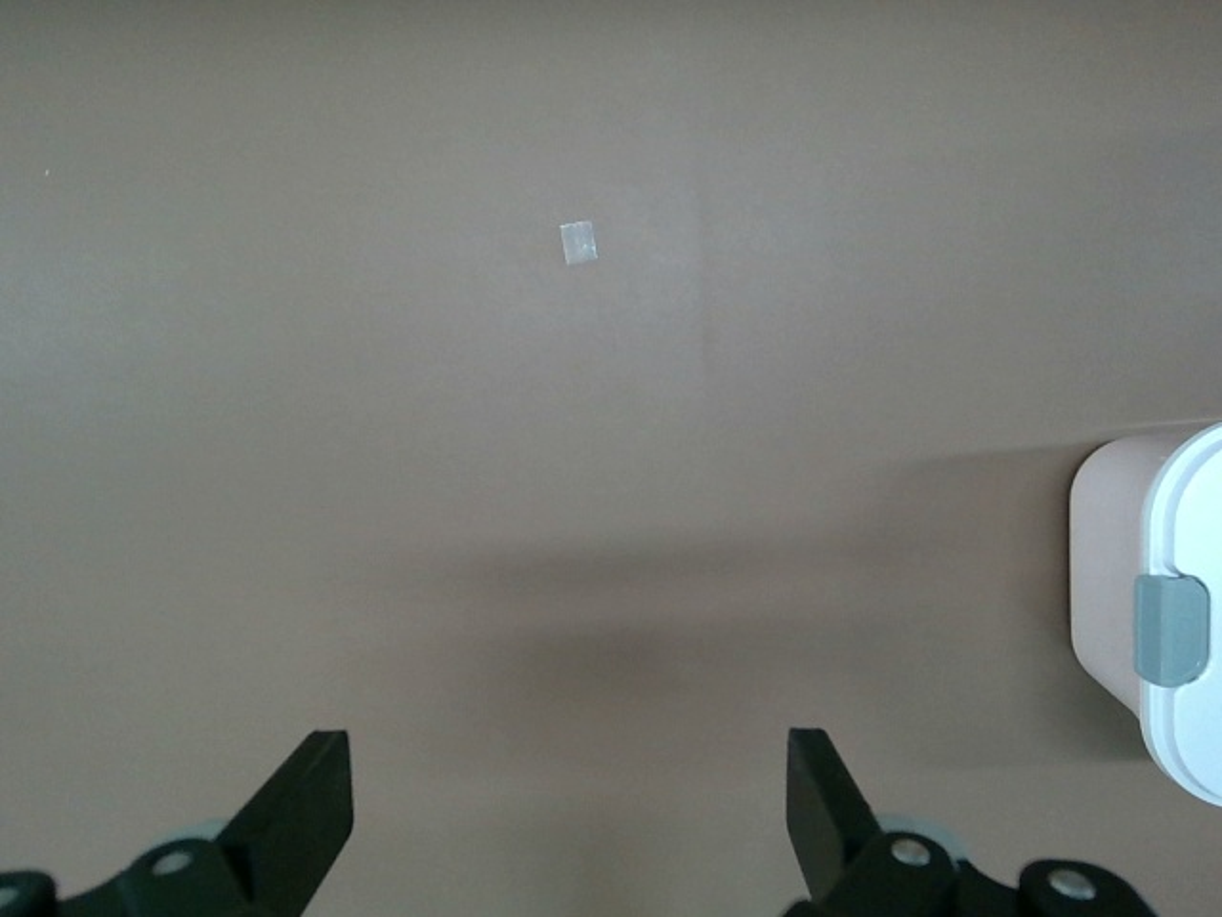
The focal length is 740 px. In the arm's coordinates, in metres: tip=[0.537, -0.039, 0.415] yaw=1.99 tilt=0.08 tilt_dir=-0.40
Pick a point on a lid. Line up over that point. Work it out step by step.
Lid: pixel (1177, 625)
Spot straight below the gripper: (635, 469)
Offset right in the image ~ 0.316 m
Offset up in the image ~ -0.073 m
Image right, in the arm's axes = (cos(yaw), sin(yaw)) = (cos(1.99), sin(1.99)) = (-0.407, 0.913)
Image up, in the arm's axes = (-sin(yaw), cos(yaw)) = (-0.913, -0.407)
Move = offset right * image right + offset up * image up = 0.316 * (-0.407, 0.913) + (-0.073) * (-0.913, -0.407) = (-0.062, 0.318) m
Target = tip + move = (0.537, -0.039) + (-0.062, 0.318) = (0.475, 0.279) m
Length of the move = sqrt((-0.062)**2 + 0.318**2) = 0.324 m
Lined up to begin with (within 0.02 m)? 0.324 >= 0.02, so no
